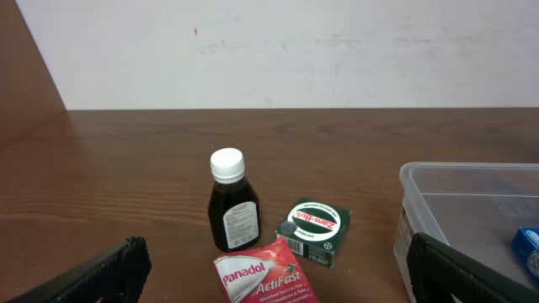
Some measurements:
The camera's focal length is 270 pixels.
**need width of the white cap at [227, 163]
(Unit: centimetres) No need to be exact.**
The width across the white cap at [227, 163] works out to 3 centimetres.

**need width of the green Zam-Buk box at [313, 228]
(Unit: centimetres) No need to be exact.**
The width across the green Zam-Buk box at [313, 228] works out to 6 centimetres.

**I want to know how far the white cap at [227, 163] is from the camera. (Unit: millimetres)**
The white cap at [227, 163] has a depth from the camera of 243 millimetres.

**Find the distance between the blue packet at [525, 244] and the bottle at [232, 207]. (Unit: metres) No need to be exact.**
Measured point to point, the blue packet at [525, 244] and the bottle at [232, 207] are 0.28 metres apart.

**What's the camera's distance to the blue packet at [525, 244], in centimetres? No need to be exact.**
The blue packet at [525, 244] sits 26 centimetres from the camera.

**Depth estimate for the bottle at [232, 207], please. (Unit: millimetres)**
The camera sees the bottle at [232, 207] at a depth of 257 millimetres.

